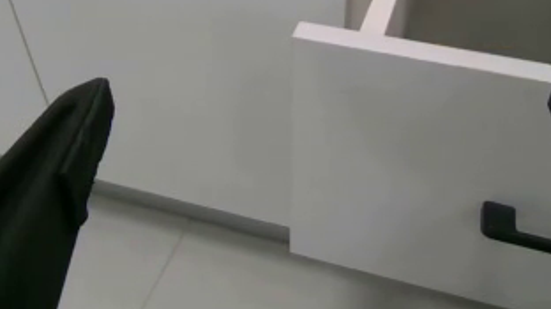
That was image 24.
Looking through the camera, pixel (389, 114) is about 0.355 m away.
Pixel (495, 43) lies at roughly 0.633 m from the camera.
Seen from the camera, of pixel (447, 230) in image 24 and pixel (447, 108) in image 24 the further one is pixel (447, 230) in image 24.
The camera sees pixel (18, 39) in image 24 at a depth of 0.679 m.
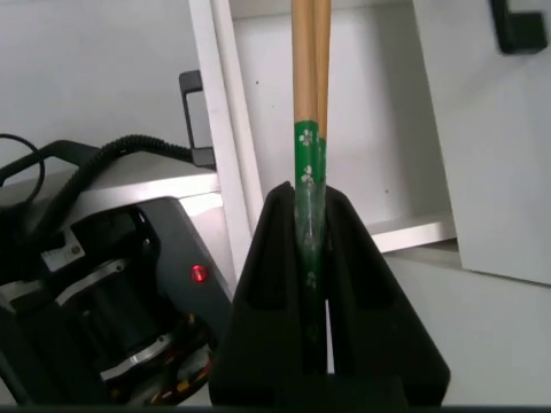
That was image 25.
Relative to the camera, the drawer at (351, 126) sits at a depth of 0.493 m.
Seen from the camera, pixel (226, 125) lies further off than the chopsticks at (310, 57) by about 0.200 m.
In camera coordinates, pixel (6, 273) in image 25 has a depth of 0.534 m.
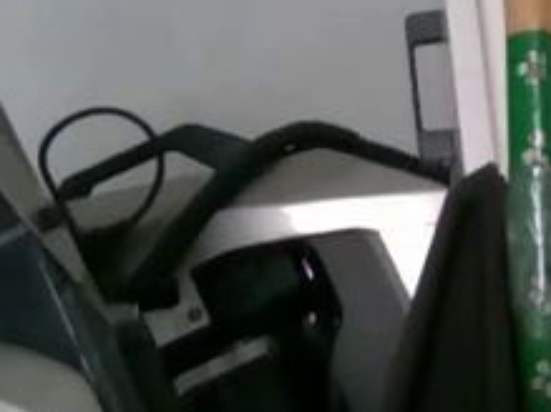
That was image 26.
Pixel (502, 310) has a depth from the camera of 0.096 m.
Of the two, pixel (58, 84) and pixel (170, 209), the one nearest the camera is pixel (170, 209).
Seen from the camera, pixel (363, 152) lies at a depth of 0.776 m.
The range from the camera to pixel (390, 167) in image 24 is 0.383 m.
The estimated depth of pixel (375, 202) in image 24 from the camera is 0.409 m.
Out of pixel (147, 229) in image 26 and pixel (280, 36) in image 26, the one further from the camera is pixel (280, 36) in image 26.
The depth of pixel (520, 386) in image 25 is 0.267 m.
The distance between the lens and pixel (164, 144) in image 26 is 0.812 m.
